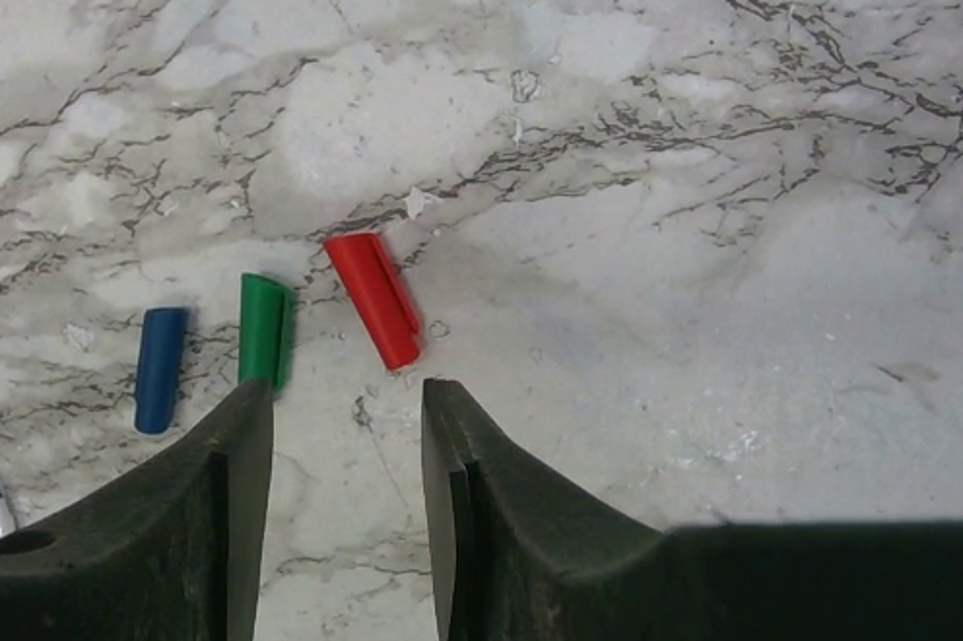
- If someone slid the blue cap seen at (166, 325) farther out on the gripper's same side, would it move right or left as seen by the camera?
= left
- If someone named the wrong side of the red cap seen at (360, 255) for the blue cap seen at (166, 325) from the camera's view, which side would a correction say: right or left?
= left
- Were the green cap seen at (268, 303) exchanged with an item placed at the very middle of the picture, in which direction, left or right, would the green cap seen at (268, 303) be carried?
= right
